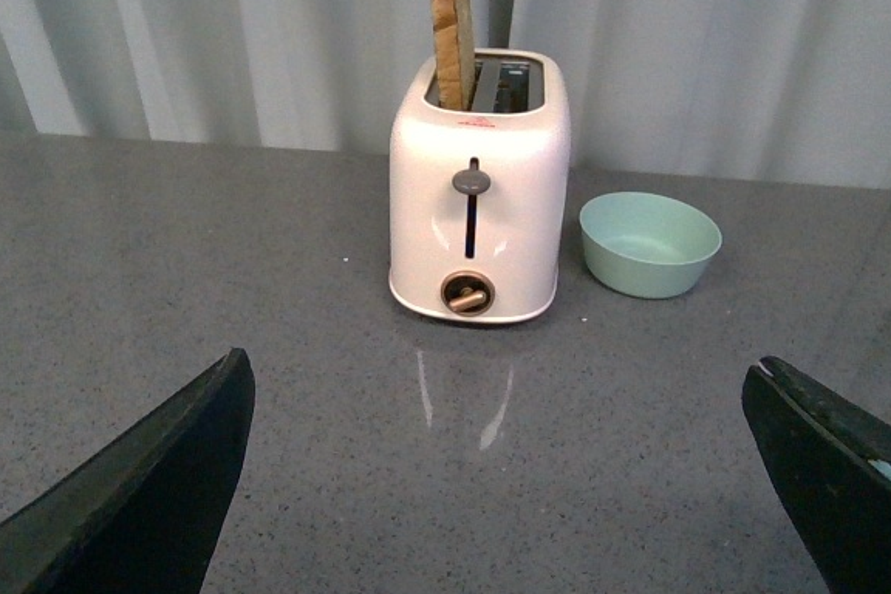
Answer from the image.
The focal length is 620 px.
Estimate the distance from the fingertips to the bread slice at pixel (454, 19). Something like 37.5 cm.
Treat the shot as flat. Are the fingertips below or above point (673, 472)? The fingertips appear above point (673, 472) in the shot.
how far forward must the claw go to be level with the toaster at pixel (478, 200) The toaster at pixel (478, 200) is 28.7 cm ahead.
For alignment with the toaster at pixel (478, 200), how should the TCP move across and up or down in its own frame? Go 1.8 cm to the right and 10.7 cm down.
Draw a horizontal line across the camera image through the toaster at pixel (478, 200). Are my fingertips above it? No.
